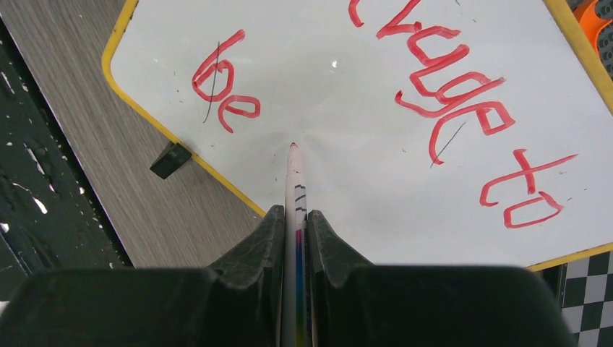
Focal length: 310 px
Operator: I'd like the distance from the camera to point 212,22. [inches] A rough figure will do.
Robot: 7in
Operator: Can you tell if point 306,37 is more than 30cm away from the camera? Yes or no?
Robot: no
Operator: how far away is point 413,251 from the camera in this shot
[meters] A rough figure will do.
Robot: 0.23m
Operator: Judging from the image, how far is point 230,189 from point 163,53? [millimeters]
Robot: 106mm
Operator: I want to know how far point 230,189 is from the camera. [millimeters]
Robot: 245mm
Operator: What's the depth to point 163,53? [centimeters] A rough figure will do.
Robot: 19cm
